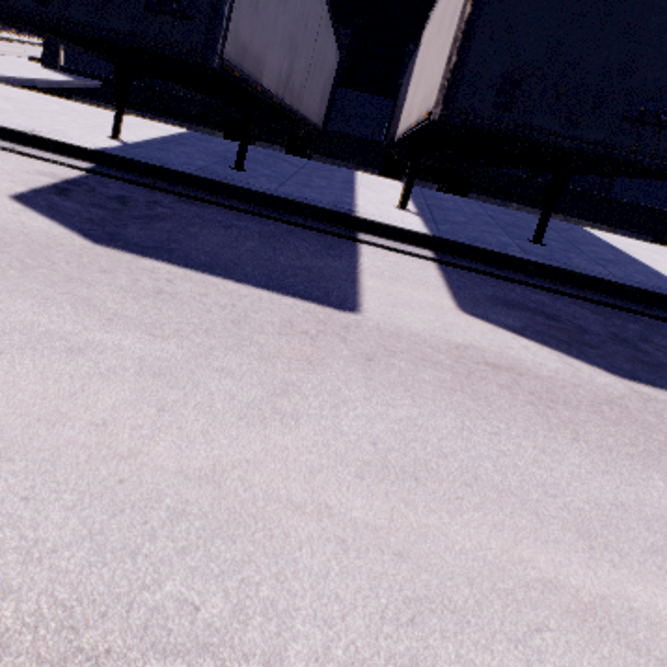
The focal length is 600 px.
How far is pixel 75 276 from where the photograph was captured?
4.59 metres

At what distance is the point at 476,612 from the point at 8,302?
132 inches

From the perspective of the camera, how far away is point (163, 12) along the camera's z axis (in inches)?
226

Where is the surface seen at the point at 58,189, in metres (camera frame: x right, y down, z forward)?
(-3.37, -1.77, 6.82)

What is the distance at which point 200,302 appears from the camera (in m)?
4.78

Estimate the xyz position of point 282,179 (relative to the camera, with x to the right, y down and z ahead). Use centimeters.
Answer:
(-89, -262, 978)

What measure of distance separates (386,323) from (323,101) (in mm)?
14872

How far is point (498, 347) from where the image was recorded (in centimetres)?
567

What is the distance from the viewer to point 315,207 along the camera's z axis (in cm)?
834

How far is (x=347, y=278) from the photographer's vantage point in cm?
644

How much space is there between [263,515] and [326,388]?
1.37 m

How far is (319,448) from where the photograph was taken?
3.39 meters

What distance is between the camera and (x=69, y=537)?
2337 millimetres

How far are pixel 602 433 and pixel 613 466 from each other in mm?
461

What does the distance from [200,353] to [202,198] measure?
4580 mm

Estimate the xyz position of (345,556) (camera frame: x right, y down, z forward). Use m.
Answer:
(0.03, 0.94, 2.71)

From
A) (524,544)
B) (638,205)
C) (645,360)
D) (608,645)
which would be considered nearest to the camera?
(608,645)

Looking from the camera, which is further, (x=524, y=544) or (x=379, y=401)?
(x=379, y=401)

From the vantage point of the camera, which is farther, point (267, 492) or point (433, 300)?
point (433, 300)

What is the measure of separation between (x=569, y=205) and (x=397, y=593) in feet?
69.8

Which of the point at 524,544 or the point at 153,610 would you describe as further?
the point at 524,544

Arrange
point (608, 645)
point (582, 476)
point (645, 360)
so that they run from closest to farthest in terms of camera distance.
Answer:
point (608, 645) < point (582, 476) < point (645, 360)

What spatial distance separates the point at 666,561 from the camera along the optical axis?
3.36m
